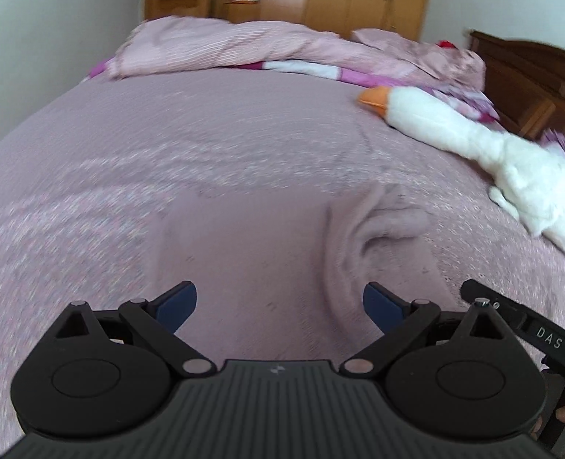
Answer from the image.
pale pink knitted garment pixel:
(264, 255)
bunched pink quilt pixel:
(242, 46)
camera-to-point (151, 340) distance (metres):
0.07
distance camera to point (62, 107) (metres):
0.54
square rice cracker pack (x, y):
not in view
flowered bedspread pixel:
(95, 167)
